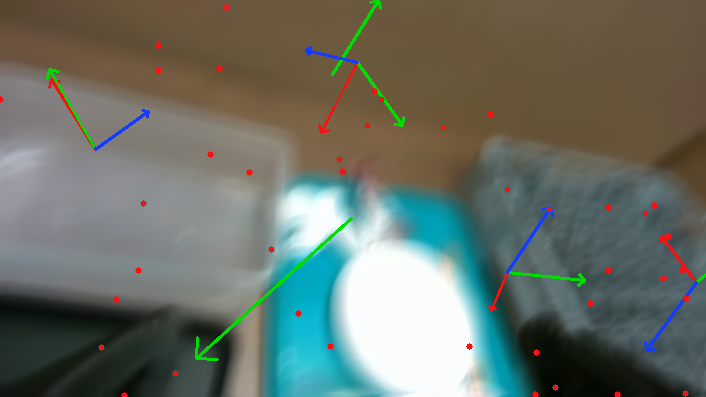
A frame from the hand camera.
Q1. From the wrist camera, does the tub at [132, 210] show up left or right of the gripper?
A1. Left

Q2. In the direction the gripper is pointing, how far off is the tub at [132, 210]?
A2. Approximately 28.4 cm

